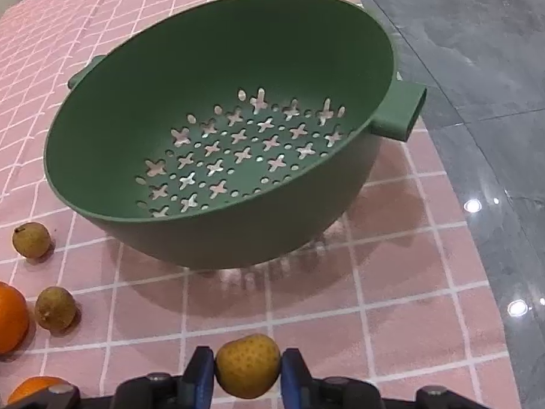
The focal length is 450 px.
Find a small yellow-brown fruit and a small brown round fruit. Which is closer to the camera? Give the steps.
Small yellow-brown fruit: at (247, 364), depth ≈ 13.2 cm
Small brown round fruit: at (57, 310), depth ≈ 24.9 cm
Comparison: 13.2 < 24.9
Closer to the camera: small yellow-brown fruit
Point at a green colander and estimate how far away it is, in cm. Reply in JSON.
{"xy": [223, 137], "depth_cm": 31.8}
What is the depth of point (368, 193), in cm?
25.7
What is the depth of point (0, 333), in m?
0.24
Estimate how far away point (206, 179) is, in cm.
29.8
